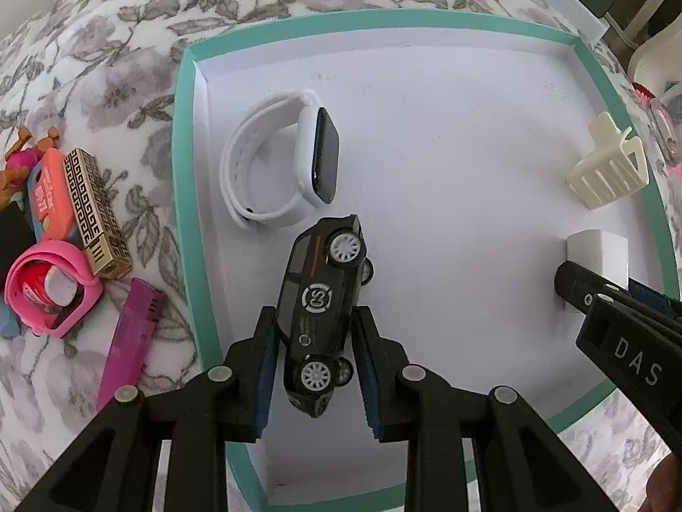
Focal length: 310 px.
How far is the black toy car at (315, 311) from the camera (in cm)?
11.3
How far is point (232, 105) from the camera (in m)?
0.159
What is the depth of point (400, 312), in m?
0.132
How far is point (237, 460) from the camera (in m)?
0.099
